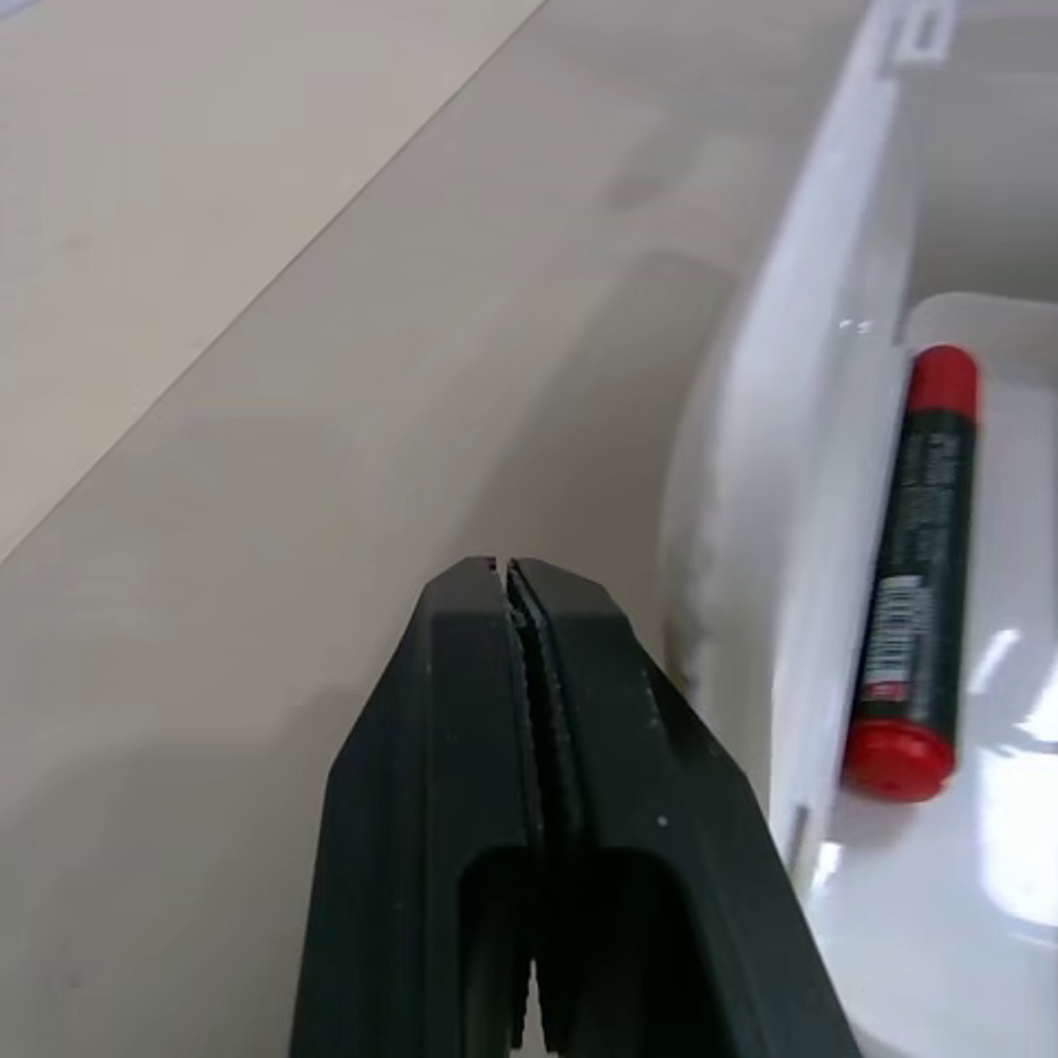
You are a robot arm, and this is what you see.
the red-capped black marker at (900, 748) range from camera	132 mm
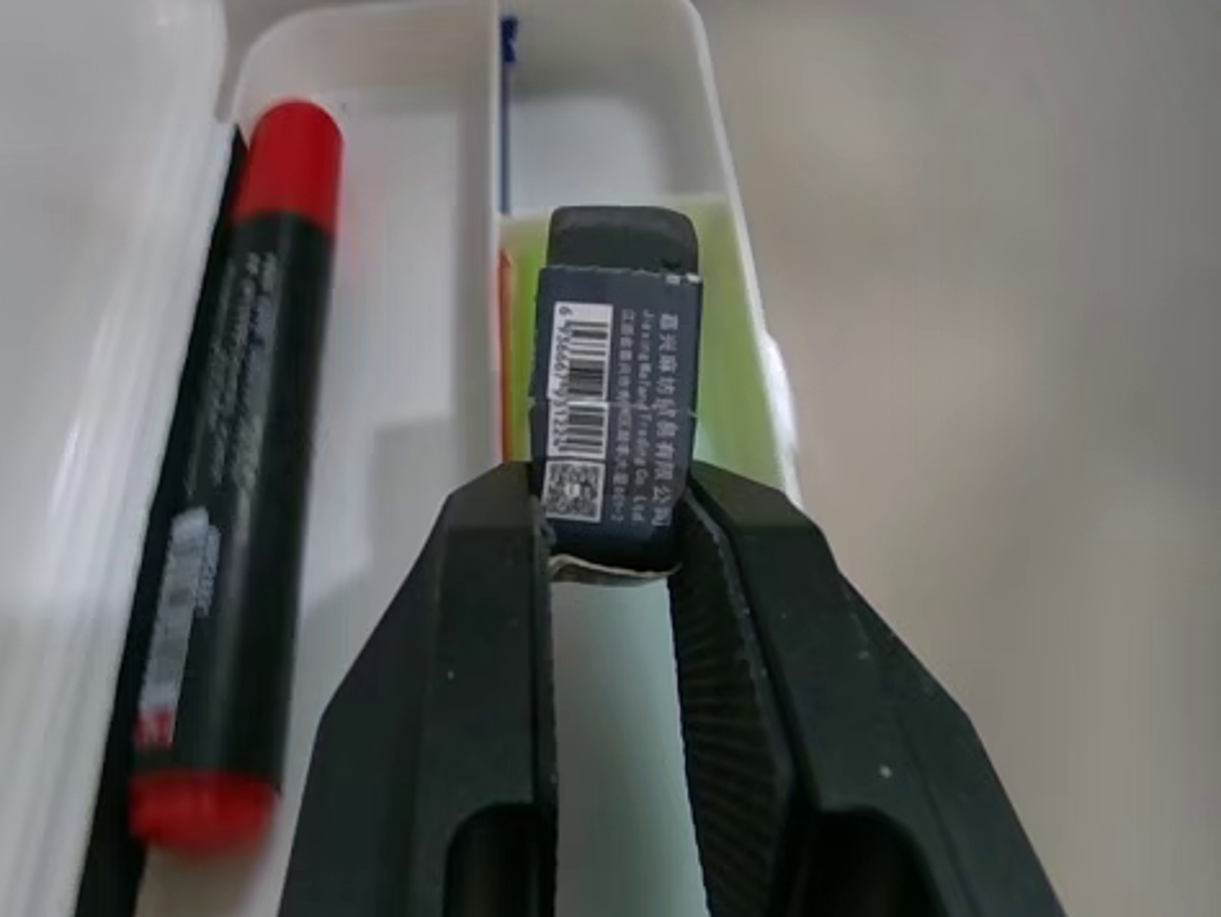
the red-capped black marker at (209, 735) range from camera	112 mm
